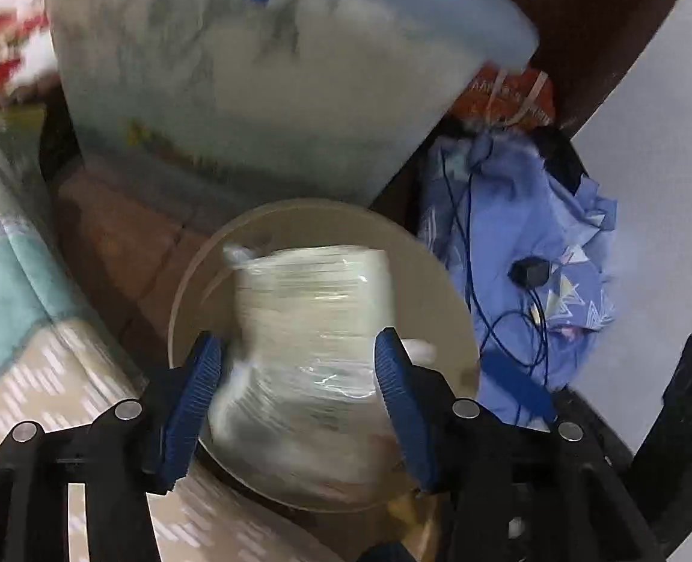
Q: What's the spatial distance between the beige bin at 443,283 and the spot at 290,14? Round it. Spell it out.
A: twenty-two centimetres
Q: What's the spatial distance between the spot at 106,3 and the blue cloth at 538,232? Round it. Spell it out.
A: seventy centimetres
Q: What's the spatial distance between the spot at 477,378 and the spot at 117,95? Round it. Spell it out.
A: thirty-eight centimetres
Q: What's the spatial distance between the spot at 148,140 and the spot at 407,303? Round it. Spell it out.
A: twenty-eight centimetres
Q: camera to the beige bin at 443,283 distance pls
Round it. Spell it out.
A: twenty-eight centimetres
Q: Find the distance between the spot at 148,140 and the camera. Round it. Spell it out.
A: thirty centimetres
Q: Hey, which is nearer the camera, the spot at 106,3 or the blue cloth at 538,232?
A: the spot at 106,3
